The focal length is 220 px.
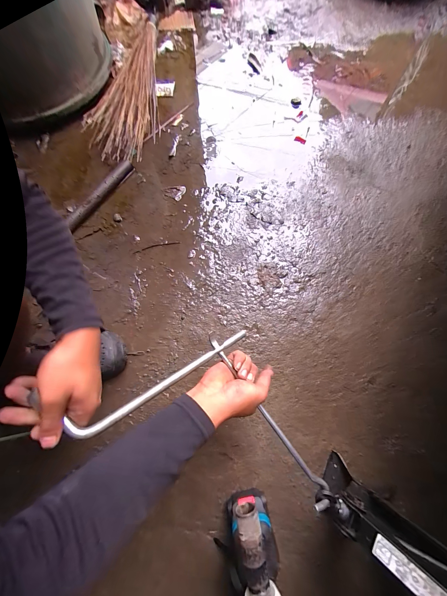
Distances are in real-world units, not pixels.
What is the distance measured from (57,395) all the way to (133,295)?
35.4 cm

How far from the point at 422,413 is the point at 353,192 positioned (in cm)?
59.6

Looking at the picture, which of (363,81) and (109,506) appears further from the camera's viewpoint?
(363,81)

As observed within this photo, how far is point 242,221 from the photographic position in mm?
629

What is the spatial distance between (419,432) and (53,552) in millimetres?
639

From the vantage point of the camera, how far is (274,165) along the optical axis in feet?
2.295

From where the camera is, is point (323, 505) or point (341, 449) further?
point (341, 449)

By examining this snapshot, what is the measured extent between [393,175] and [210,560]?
105.9 centimetres

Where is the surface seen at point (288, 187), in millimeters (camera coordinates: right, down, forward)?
(195, -329, 653)

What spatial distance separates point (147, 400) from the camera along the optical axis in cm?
29.4

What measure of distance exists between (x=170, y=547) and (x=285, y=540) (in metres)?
0.223

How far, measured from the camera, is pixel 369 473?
0.454m

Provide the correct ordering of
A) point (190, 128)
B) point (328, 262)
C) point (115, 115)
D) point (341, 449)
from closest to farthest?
point (341, 449) → point (328, 262) → point (115, 115) → point (190, 128)

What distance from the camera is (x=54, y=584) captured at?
17.5 centimetres

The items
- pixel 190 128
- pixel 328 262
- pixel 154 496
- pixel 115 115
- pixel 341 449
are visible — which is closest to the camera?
pixel 154 496

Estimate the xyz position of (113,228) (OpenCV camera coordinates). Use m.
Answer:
(-0.317, -0.198, 0.626)

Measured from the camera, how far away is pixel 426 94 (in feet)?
2.447

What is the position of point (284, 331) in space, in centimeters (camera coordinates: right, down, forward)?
(15.1, 8.2, 54.1)

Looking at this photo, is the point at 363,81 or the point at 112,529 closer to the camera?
the point at 112,529

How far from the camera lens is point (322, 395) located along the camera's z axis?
49.8cm

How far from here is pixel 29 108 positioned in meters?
0.662

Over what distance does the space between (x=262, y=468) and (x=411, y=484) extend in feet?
1.029

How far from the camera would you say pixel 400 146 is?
69.2cm
